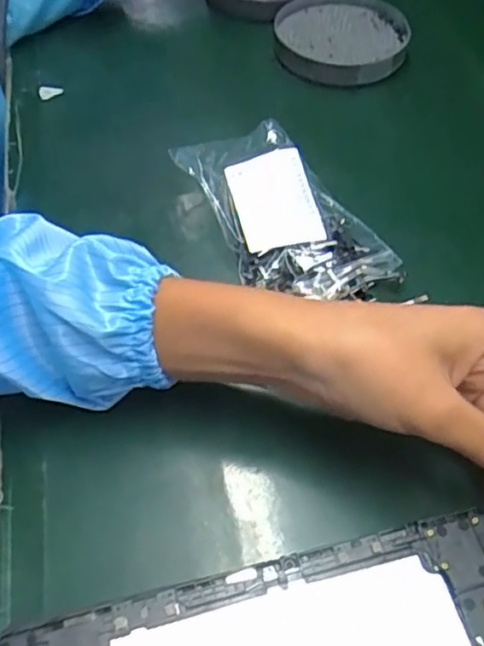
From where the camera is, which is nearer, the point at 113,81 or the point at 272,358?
the point at 272,358

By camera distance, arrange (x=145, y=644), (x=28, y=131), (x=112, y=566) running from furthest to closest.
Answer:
(x=28, y=131) → (x=112, y=566) → (x=145, y=644)

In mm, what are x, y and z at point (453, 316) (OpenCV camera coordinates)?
(92, -3, 263)

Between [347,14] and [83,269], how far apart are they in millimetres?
409

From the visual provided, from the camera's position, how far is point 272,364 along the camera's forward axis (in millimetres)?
270

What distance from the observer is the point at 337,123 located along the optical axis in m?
0.485

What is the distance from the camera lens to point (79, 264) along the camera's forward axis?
0.282 metres

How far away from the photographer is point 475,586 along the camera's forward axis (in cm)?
24.7

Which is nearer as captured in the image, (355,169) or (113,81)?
(355,169)

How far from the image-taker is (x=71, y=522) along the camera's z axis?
0.949ft

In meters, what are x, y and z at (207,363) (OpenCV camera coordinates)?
(-0.016, 0.019, 0.282)

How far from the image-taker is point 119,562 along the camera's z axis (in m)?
0.272

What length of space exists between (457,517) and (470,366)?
0.222 feet

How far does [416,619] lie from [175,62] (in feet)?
1.627

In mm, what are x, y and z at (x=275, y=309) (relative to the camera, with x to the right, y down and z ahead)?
(14, -6, 265)

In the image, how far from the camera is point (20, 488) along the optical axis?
299 millimetres

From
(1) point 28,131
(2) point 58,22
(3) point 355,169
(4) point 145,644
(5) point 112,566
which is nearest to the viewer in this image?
(4) point 145,644

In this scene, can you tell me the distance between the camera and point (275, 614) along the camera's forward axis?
243 mm

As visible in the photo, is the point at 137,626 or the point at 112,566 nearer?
the point at 137,626

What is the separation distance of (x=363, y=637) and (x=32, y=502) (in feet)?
0.544

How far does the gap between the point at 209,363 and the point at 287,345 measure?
43 millimetres

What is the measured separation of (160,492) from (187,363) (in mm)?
68

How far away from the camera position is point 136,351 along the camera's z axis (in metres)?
0.284
